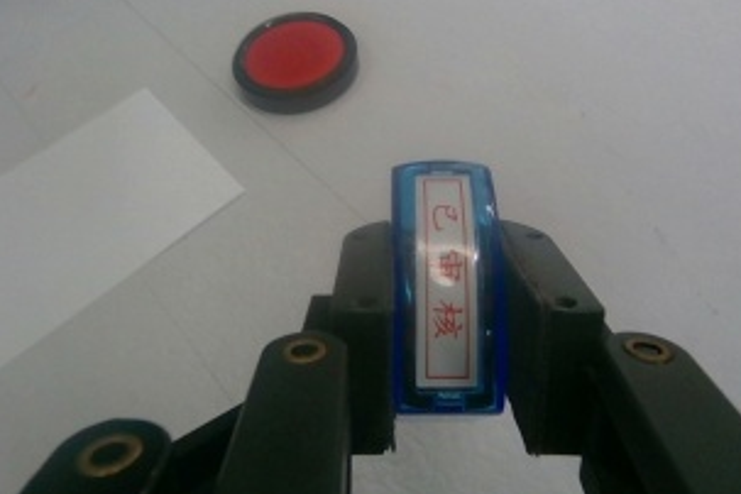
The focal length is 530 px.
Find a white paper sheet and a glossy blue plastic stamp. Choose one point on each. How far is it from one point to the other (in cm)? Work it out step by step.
White paper sheet: pixel (30, 248), depth ≈ 25.5 cm
Glossy blue plastic stamp: pixel (448, 316), depth ≈ 9.3 cm
Gap in the image plane ≈ 18.6 cm
Depth gap = 25.5 − 9.3 = 16.2 cm
Distance = √(gap in the image plane² + depth gap²) = √(18.6² + 16.2²) = 24.7 cm
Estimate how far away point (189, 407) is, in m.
0.208
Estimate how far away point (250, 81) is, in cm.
28.3
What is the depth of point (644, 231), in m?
0.229
